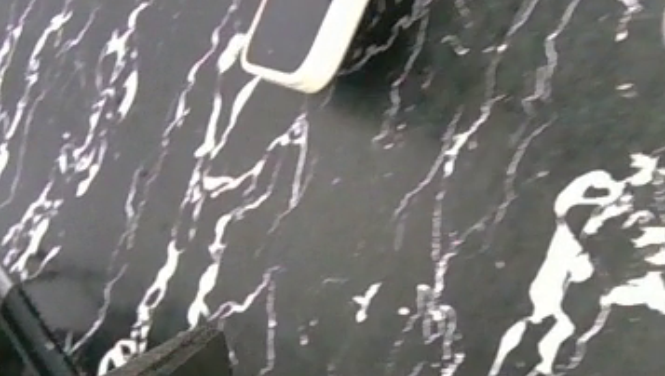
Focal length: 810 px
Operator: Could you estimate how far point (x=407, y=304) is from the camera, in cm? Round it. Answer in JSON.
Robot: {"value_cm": 29}
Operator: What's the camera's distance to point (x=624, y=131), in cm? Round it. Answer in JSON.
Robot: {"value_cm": 24}
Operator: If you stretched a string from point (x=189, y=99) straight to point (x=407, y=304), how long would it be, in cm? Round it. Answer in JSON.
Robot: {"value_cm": 19}
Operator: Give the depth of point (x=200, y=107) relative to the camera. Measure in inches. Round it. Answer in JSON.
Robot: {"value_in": 17}
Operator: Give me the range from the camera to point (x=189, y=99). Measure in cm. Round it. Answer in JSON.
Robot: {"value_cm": 43}
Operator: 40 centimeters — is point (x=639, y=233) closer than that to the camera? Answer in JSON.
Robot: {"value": true}
